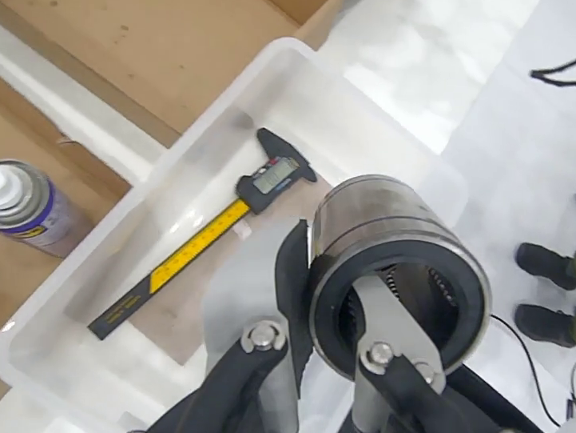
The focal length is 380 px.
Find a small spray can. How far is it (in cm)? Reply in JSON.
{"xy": [13, 196], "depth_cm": 20.8}
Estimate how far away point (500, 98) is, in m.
1.484
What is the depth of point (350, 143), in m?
0.362
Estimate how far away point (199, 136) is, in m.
0.260
